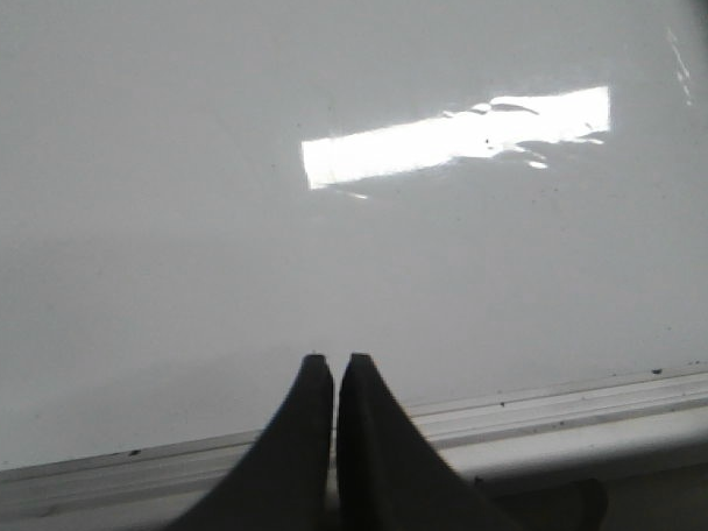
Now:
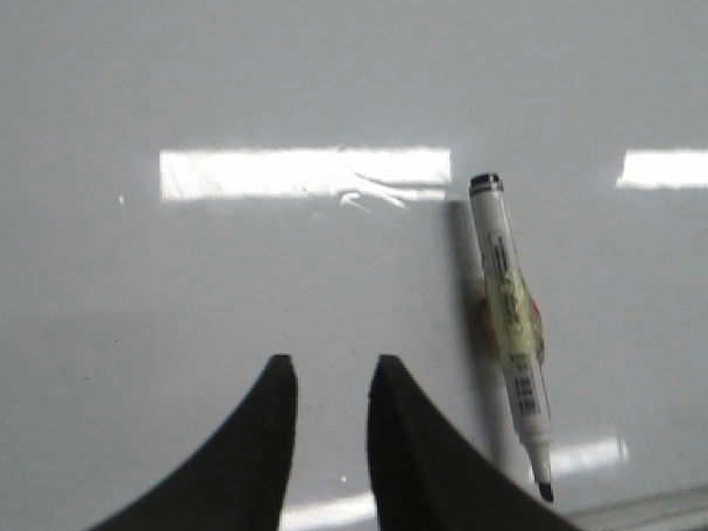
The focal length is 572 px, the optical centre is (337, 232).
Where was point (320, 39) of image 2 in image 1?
out of view
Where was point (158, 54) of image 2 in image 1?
out of view
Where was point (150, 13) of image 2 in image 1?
out of view
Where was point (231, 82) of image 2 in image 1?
out of view
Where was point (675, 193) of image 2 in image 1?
out of view
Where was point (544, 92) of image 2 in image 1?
out of view
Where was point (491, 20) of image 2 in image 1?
out of view
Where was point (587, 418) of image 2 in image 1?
out of view
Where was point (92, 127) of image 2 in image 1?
out of view
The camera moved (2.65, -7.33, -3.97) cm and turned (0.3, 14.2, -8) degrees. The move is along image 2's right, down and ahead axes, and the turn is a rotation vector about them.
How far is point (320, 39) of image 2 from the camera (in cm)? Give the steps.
In image 1: out of view, so can't triangulate
Estimated depth ≈ 26.3 cm
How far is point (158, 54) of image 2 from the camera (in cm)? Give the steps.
In image 1: out of view, so can't triangulate
Estimated depth ≈ 23.4 cm
